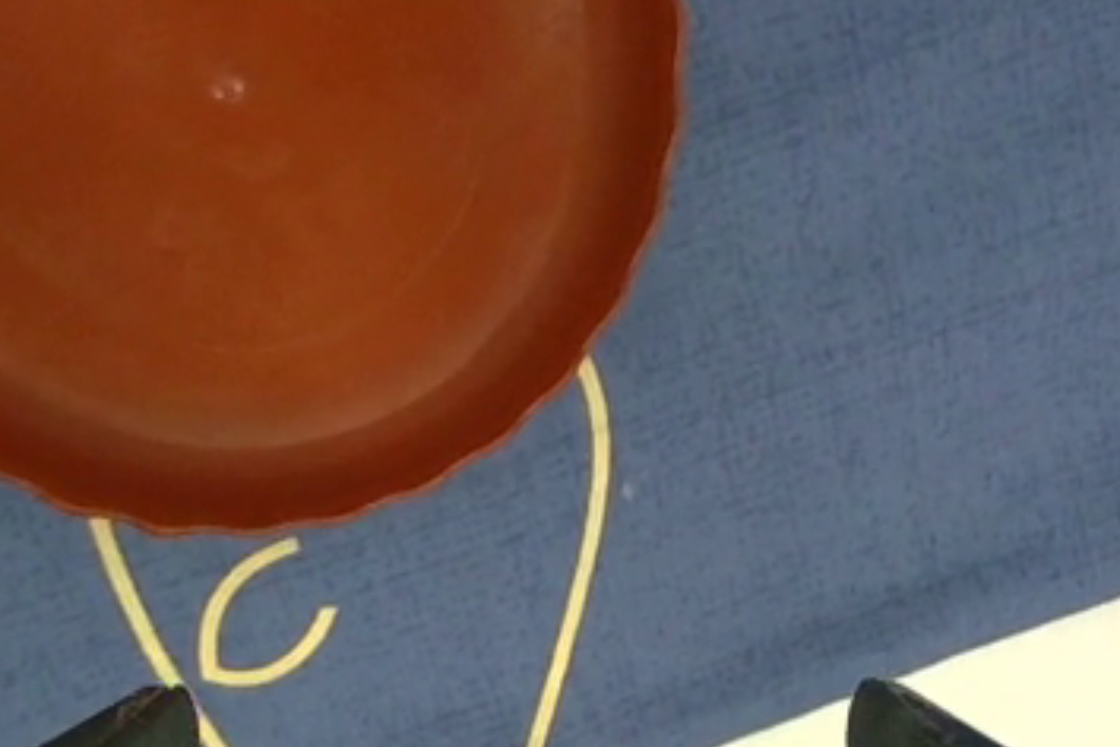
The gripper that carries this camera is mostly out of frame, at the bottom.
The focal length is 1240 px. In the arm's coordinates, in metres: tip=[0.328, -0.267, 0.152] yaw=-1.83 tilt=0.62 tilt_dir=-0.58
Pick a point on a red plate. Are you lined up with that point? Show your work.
Red plate: at (200, 144)
Where the gripper would land if lowered vertically: (406, 498)
Error right in the picture ≈ -0.036 m
Error up in the picture ≈ 0.070 m
Picture right, in the arm's axes = (cos(yaw), sin(yaw)) = (cos(-1.83), sin(-1.83)) = (-0.256, -0.967)
Picture up, in the arm's axes = (-sin(yaw), cos(yaw)) = (0.967, -0.256)
Move = error right * picture right + error up * picture up = -0.036 * (-0.256, -0.967) + 0.070 * (0.967, -0.256) = (0.077, 0.017) m
New position = tip + move = (0.328, -0.267) + (0.077, 0.017) = (0.405, -0.250) m
Distance to move = sqrt(0.077^2 + 0.017^2) = 0.079 m
Lined up (within 0.02 m)? 0.079 >= 0.02, so no
